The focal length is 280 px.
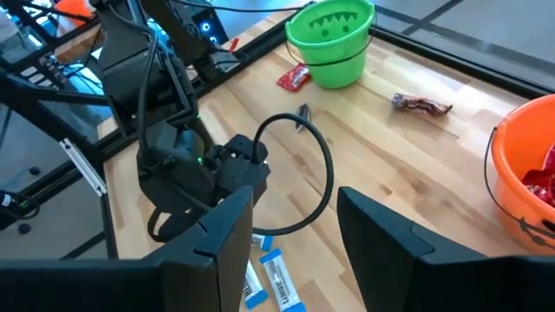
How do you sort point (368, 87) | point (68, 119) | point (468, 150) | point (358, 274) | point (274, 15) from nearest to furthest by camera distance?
point (358, 274)
point (468, 150)
point (368, 87)
point (68, 119)
point (274, 15)

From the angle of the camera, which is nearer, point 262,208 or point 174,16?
point 262,208

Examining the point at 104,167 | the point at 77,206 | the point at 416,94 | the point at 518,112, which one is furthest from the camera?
the point at 77,206

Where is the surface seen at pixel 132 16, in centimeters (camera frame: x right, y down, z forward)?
(-15.4, -14.8, 29.9)

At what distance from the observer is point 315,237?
42.8 centimetres

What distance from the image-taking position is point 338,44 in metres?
0.485

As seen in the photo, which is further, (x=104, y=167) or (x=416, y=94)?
(x=104, y=167)

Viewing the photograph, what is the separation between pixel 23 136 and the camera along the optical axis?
2.857m

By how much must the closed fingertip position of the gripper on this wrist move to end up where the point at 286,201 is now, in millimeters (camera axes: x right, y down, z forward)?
(7, 62, 372)

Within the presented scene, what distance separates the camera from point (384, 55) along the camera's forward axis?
0.624 meters

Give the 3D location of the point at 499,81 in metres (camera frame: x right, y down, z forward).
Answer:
(0.381, -0.125, 0.477)

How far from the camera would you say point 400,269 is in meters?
0.067

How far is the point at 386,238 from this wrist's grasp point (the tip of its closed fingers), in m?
0.041

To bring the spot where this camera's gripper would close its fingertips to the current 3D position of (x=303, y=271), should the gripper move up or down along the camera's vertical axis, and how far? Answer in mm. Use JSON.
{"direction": "down", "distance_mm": 150}

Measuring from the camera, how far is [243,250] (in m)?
0.085

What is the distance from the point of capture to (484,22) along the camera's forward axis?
1798 millimetres

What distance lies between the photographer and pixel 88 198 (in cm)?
199.8

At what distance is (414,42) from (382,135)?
25.6cm

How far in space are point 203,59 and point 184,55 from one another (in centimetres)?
5.5

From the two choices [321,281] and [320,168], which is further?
[320,168]

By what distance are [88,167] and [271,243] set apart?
0.487 meters

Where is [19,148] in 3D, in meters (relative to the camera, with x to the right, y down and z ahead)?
(-2.509, -0.052, 2.732)

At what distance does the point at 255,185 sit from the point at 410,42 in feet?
1.639

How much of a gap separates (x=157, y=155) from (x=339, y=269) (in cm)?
28.8

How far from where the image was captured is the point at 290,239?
0.439 metres

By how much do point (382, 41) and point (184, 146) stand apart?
0.577 meters

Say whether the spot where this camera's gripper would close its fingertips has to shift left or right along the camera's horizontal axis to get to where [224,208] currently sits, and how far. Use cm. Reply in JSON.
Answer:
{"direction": "left", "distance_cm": 2.6}
